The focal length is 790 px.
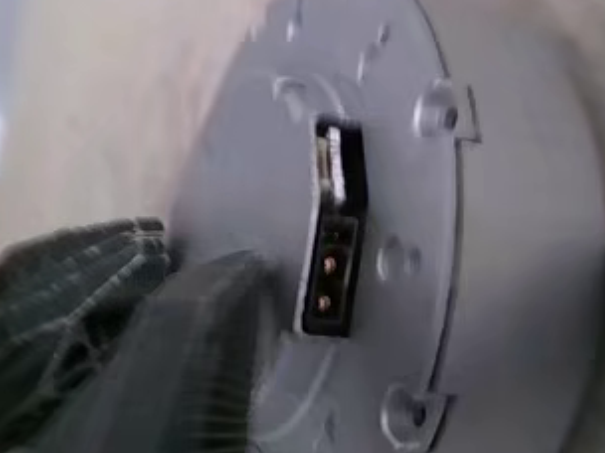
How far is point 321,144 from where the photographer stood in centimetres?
10.9

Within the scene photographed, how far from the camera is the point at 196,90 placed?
0.882 feet

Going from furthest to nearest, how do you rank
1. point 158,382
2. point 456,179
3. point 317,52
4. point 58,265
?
point 58,265
point 317,52
point 456,179
point 158,382

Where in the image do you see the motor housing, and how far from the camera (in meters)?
[532,221], 0.098 meters

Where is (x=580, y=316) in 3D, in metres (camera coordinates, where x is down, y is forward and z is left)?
(0.012, 0.101, -0.036)

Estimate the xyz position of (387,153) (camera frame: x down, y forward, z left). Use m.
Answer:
(-0.010, 0.106, -0.011)

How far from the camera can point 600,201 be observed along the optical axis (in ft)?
0.34

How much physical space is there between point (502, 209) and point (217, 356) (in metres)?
0.04

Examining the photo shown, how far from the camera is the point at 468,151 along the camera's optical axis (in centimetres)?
9.6

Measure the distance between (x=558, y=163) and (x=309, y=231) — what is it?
0.04 metres

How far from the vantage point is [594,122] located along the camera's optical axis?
0.11 meters

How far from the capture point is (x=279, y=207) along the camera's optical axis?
12.5 centimetres

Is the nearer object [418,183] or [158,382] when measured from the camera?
[158,382]

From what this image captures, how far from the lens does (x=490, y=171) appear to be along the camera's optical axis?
0.317 feet

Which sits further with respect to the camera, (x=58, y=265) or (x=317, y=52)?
(x=58, y=265)

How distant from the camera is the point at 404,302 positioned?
10.0 cm
